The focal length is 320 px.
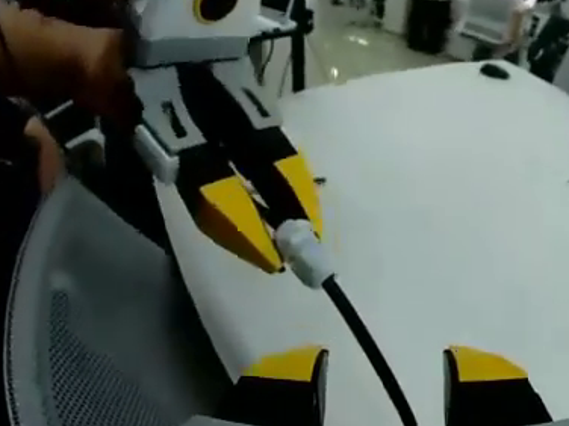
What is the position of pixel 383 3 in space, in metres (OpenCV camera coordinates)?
(1.185, -2.885, 3.559)

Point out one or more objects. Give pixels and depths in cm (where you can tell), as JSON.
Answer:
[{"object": "cable", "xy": [366, 349]}, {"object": "gland", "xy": [303, 253], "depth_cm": 14.0}]

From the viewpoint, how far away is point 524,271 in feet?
0.98

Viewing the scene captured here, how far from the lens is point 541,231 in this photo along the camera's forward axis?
0.34 metres

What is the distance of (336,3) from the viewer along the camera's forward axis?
14.363ft

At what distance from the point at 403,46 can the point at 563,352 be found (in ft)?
12.91

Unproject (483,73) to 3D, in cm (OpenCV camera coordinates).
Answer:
(58.2, -43.2, 76.5)

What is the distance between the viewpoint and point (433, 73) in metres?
0.75

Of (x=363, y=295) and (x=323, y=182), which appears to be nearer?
(x=363, y=295)

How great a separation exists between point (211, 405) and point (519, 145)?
65.3 cm

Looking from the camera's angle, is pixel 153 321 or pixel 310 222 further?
pixel 153 321

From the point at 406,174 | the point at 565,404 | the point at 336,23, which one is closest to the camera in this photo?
the point at 565,404

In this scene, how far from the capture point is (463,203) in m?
0.39

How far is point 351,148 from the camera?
494 mm

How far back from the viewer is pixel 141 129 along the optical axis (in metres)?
0.14

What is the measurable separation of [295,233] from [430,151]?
1.394 ft

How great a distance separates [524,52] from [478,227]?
3.17 m

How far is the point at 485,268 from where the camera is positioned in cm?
31.4
